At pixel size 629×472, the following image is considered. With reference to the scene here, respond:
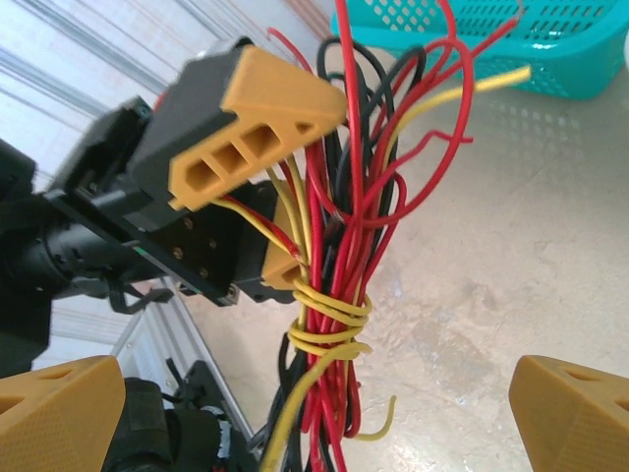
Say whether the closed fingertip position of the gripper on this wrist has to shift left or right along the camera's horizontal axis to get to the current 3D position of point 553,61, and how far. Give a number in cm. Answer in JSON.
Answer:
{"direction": "right", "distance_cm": 14.0}

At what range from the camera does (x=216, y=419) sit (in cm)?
41.8

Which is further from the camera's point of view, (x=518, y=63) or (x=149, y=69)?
(x=149, y=69)

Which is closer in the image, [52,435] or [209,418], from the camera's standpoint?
[52,435]

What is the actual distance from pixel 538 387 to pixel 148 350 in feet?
2.02

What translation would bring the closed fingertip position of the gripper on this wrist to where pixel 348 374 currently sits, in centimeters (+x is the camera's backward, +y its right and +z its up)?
(-4.8, 1.3, -1.8)

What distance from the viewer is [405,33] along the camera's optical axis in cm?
30.4

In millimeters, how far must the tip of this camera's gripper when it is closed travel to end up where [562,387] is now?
52

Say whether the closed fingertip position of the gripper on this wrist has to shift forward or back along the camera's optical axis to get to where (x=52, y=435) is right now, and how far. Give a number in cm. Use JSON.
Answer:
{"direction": "back", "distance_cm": 2.2}

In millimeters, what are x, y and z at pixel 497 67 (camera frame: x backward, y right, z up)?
(-295, 143, 128)

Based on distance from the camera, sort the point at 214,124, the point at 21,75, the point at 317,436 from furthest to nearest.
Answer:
1. the point at 21,75
2. the point at 317,436
3. the point at 214,124

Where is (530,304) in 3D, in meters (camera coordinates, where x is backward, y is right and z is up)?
(-0.279, 0.158, -0.051)

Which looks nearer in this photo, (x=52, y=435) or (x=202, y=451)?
(x=52, y=435)

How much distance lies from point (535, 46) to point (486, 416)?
0.804 feet

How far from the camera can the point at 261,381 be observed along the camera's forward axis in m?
0.42

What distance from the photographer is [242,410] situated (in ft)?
1.41

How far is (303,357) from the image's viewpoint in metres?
0.14

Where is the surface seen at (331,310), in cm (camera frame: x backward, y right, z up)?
(-13.0, 0.7, -2.6)

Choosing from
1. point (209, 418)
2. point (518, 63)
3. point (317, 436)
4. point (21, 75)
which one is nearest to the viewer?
point (317, 436)

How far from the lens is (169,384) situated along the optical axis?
0.53 metres

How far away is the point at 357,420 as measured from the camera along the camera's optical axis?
0.15 metres

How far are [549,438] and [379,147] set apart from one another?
9.2 centimetres

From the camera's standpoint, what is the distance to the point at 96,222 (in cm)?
13.9

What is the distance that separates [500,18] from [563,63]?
0.20 m

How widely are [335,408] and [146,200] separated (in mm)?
97

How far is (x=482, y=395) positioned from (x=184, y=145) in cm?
27.0

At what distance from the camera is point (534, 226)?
29.6cm
